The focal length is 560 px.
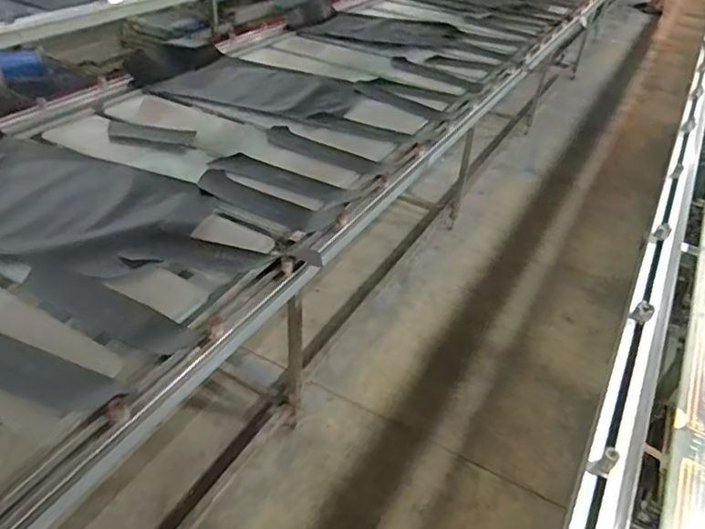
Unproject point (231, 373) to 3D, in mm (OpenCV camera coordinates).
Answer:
(-402, 361, 1853)

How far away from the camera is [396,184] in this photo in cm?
155.9

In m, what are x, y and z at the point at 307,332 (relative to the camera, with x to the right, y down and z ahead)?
(-0.173, 0.263, 2.165)

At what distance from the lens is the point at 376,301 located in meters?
2.162

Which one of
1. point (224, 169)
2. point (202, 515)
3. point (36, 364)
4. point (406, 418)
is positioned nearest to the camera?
point (36, 364)

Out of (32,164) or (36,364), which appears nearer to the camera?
(36,364)

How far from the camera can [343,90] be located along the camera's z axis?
208.8cm

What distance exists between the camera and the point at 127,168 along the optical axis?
1464 millimetres

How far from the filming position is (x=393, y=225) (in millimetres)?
2729

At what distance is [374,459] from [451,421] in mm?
301

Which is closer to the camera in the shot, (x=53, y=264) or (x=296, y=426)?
(x=53, y=264)

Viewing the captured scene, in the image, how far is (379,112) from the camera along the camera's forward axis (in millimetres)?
1941

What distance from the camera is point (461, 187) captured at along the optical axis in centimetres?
266.0

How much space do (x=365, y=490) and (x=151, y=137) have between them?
3.950ft

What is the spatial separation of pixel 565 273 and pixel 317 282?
49.44 inches

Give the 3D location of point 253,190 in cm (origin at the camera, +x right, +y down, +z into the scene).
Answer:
(-26.5, -19.8, 149.0)

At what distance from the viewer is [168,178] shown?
4.875 ft

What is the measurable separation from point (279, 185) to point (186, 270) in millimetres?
402

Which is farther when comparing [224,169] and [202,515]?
[224,169]

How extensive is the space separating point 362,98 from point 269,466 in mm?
1292

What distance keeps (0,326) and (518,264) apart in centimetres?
196.4

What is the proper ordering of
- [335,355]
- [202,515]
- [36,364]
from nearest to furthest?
[36,364], [202,515], [335,355]

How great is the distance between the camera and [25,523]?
0.746 metres
